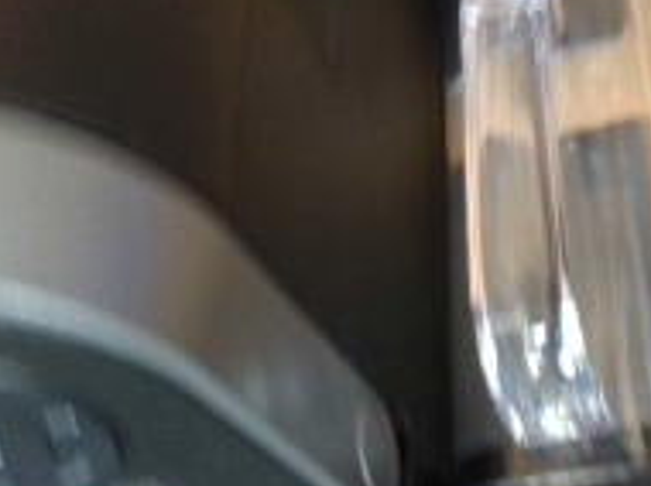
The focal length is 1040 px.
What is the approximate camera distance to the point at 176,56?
0.715ft

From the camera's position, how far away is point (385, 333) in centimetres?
28.6

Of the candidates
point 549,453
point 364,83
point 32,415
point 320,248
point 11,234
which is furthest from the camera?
point 364,83

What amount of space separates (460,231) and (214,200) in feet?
0.486

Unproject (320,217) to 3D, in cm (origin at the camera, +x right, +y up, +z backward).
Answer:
(-0.1, 0.6, -26.0)

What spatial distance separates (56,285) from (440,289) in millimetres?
175

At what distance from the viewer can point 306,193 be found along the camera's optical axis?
0.256m

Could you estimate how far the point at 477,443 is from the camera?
301 millimetres

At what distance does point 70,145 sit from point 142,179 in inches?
0.56

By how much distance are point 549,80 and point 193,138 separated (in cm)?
12.8

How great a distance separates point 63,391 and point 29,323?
0.025 metres

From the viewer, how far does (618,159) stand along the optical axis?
0.313 m

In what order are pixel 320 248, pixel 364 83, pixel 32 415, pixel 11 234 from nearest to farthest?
pixel 11 234
pixel 32 415
pixel 320 248
pixel 364 83

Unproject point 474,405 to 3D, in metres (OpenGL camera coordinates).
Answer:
(0.044, -0.049, -0.308)

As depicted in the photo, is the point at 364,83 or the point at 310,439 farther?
the point at 364,83

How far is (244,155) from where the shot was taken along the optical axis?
0.751 feet

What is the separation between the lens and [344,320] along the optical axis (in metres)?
0.263

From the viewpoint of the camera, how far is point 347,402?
0.835 ft

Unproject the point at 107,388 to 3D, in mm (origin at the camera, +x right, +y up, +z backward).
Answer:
(-40, -27, -198)

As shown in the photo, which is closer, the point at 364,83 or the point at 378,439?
the point at 378,439

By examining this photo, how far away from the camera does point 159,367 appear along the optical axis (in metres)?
0.191

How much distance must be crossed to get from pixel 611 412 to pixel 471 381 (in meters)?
0.049
